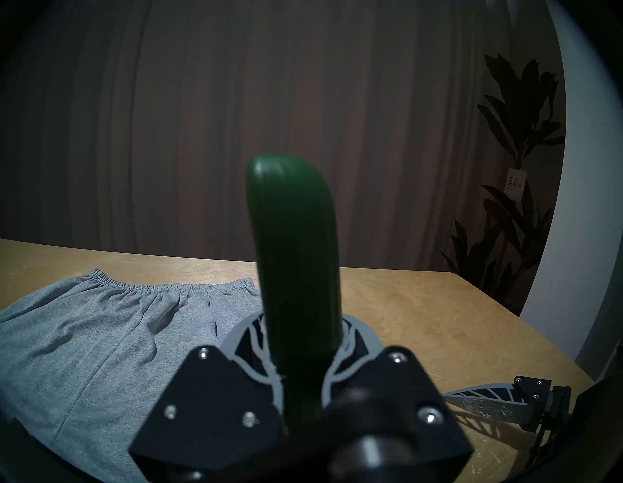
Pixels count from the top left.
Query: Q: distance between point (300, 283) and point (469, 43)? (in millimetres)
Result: 1492 mm
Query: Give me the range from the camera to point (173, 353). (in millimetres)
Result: 223 mm
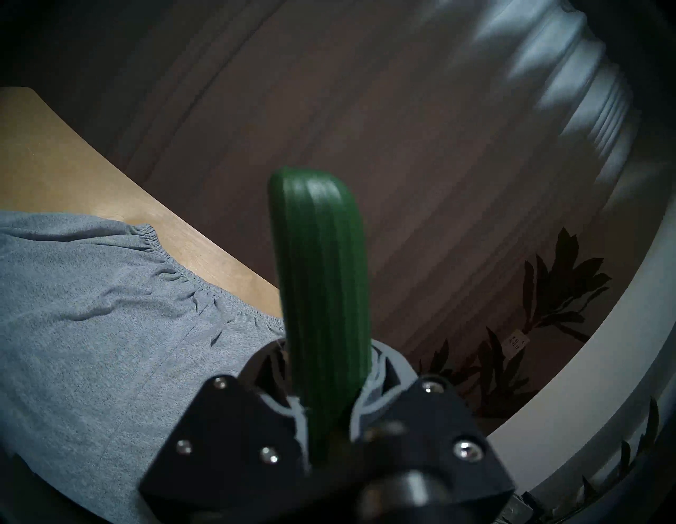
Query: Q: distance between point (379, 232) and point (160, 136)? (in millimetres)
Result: 972 mm
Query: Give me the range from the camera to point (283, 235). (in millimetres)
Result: 71 mm
